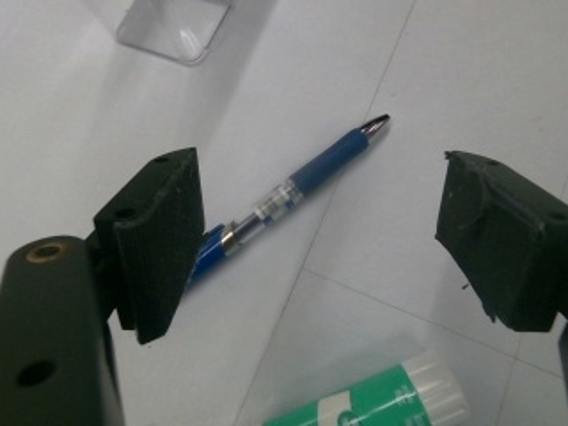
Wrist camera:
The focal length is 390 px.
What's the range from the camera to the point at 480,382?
I'd say 14.8 centimetres.

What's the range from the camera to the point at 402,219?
I'd say 17.0 centimetres.

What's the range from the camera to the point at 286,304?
I'd say 16.8 centimetres.

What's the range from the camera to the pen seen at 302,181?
I'd say 17.2 centimetres.

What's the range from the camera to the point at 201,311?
I'd say 17.4 centimetres.

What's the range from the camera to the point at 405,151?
I'd say 17.8 centimetres.

